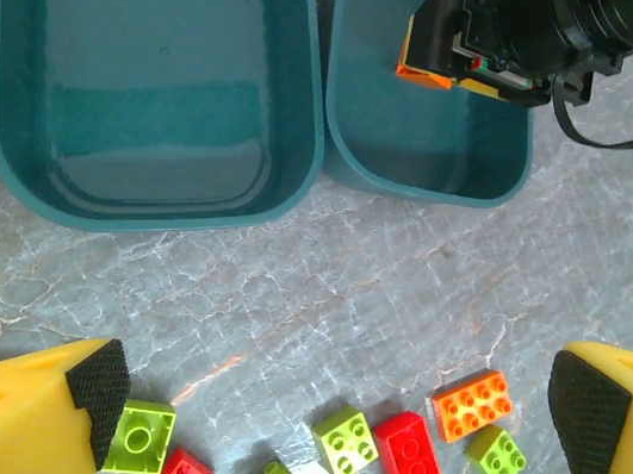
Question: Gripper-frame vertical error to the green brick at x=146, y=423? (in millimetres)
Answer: Down by 154 millimetres

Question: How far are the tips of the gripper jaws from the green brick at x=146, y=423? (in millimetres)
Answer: 213 millimetres

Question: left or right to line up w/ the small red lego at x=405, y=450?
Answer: Right

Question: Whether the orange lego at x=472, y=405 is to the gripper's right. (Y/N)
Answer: Y

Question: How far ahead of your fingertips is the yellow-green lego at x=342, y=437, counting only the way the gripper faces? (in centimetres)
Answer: 12.7 centimetres

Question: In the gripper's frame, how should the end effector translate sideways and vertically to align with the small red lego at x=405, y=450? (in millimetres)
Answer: Right by 46 millimetres / down by 221 millimetres

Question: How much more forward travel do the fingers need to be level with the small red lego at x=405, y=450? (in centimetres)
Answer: 13.5 centimetres

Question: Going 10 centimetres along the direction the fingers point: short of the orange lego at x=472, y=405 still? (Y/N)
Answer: Y

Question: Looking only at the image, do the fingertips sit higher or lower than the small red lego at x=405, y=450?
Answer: Higher

